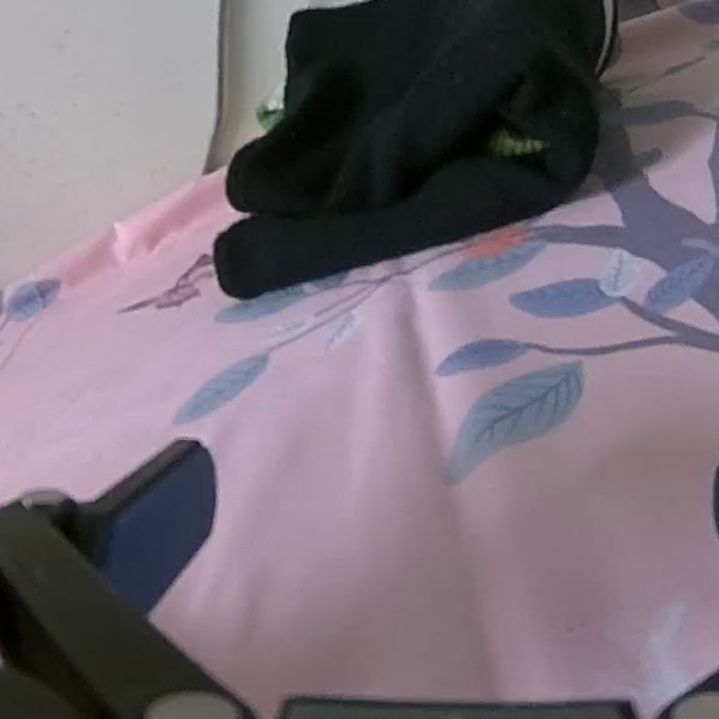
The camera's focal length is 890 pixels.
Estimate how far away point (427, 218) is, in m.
0.341
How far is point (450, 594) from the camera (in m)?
0.175
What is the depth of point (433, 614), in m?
0.172
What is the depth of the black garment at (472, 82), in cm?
38.8
